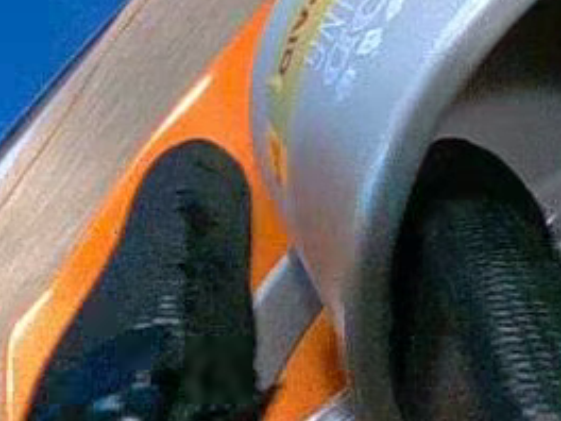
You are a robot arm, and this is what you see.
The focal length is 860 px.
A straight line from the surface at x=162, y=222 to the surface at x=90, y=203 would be twenty-five centimetres long.
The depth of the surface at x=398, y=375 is eight centimetres.
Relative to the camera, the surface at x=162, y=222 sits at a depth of eight centimetres.
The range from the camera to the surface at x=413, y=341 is eight centimetres.
